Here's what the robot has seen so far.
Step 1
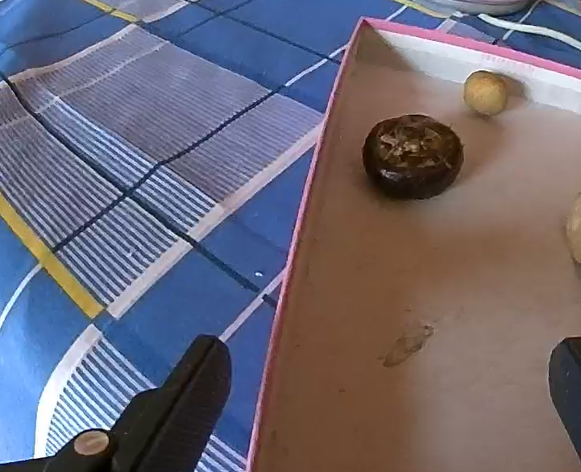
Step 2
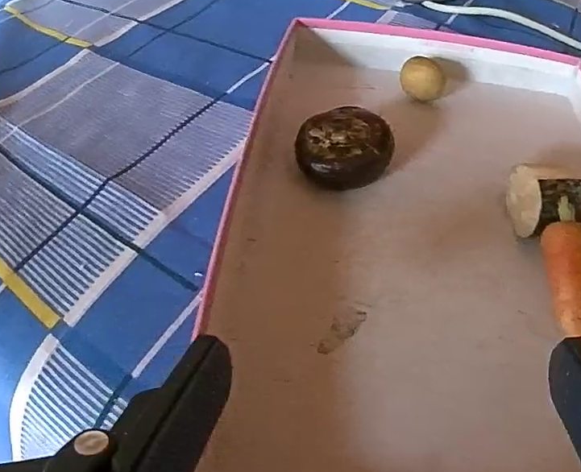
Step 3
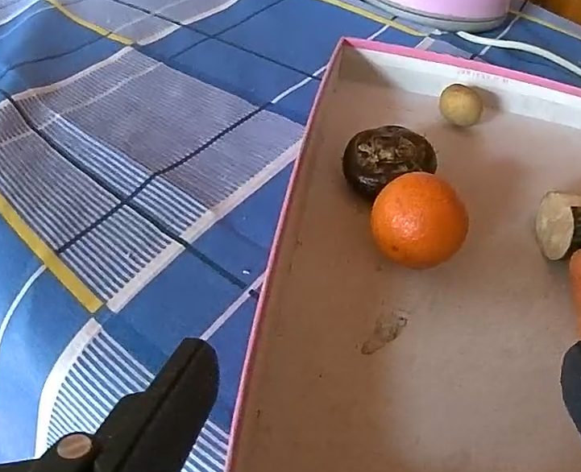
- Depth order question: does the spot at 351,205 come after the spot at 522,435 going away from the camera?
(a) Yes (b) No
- a
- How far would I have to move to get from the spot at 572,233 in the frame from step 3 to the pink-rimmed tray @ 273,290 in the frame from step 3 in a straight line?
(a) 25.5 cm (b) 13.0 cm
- b
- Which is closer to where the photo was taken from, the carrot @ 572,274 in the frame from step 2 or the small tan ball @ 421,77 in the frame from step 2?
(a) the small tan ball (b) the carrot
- b
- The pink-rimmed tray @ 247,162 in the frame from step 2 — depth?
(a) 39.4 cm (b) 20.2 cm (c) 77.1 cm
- b
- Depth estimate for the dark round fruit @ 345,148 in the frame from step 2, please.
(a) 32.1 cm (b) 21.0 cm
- b
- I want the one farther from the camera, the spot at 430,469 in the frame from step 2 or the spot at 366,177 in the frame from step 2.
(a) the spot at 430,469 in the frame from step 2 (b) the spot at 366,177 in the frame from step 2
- b
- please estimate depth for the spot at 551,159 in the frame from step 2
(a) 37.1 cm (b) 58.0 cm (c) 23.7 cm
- c
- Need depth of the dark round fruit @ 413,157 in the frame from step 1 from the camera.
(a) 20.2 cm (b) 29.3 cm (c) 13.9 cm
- a
